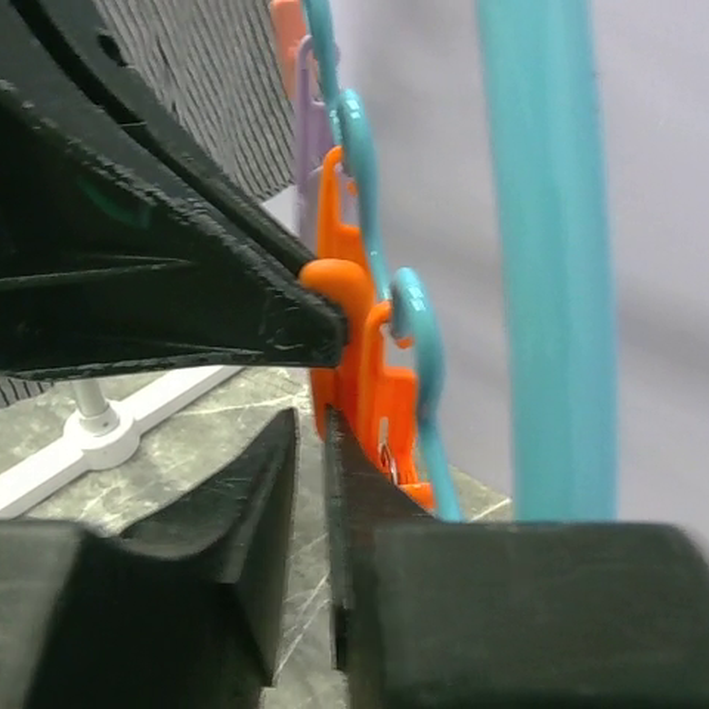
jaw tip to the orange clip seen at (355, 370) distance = 2 cm
